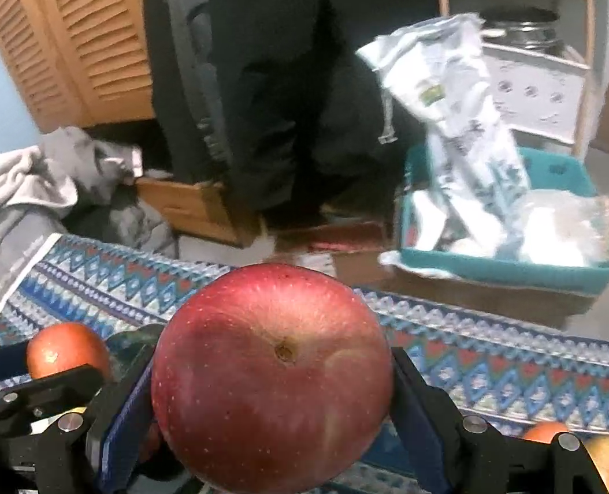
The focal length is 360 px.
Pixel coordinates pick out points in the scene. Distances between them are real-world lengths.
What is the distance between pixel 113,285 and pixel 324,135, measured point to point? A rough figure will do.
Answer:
Approx. 43 centimeters.
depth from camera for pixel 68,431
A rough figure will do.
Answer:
Approx. 6 centimeters.
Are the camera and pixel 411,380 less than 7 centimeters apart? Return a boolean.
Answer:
False
